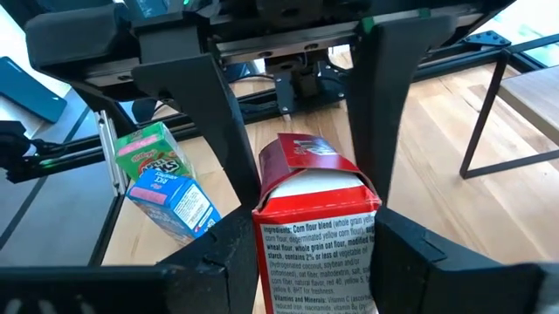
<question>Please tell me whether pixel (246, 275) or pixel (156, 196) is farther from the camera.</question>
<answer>pixel (156, 196)</answer>
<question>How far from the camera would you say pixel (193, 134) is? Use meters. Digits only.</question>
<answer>0.566</answer>
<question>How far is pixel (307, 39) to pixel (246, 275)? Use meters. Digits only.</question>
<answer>0.095</answer>
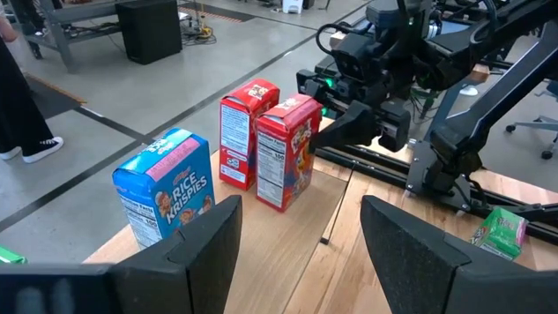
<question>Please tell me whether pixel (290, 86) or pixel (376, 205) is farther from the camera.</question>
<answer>pixel (290, 86)</answer>
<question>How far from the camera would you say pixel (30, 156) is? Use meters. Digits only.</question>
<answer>1.816</answer>
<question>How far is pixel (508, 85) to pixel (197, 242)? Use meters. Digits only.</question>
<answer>0.594</answer>
